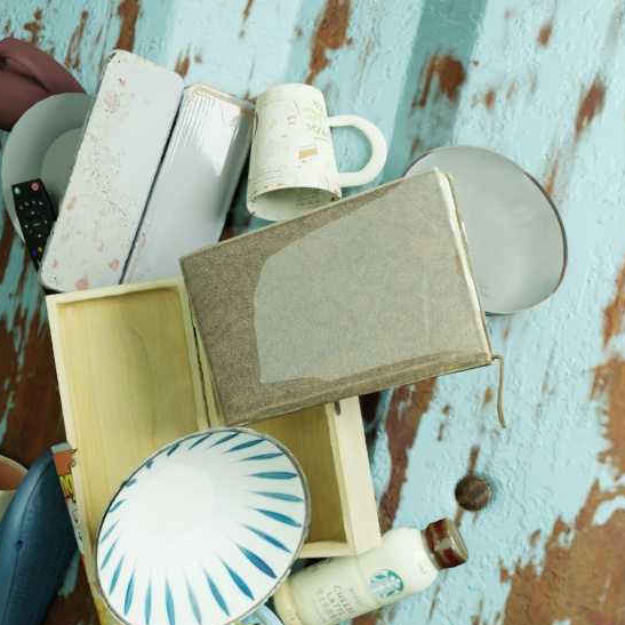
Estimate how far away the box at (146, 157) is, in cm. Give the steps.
Opposite edges: (134, 54), (58, 292)
Real span across the view ≈ 22.3 cm
Span in the image = √((134 - 58)² + (292 - 54)²) = 250 px
Focal length ≈ 1050 px
Depth = focal length · real span / span in the image = 1050 · 22.3 / 250 = 93.7 cm
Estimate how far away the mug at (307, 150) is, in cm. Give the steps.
Opposite edges: (250, 153), (386, 153)
Real span across the view ≈ 11.7 cm
Span in the image = 386 - 250 = 136 px
Depth = focal length · real span / span in the image = 1050 · 11.7 / 136 = 90.3 cm
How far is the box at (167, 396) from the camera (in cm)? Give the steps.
Opposite edges: (63, 419), (362, 419)
Real span across the view ≈ 25.1 cm
Span in the image = 362 - 63 = 299 px
Depth = focal length · real span / span in the image = 1050 · 25.1 / 299 = 88.1 cm
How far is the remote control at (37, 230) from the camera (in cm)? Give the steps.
Opposite edges: (12, 185), (41, 266)
Real span across the view ≈ 8.3 cm
Span in the image = √((41 - 12)² + (266 - 185)²) = 86 px
Depth = focal length · real span / span in the image = 1050 · 8.3 / 86 = 101.3 cm
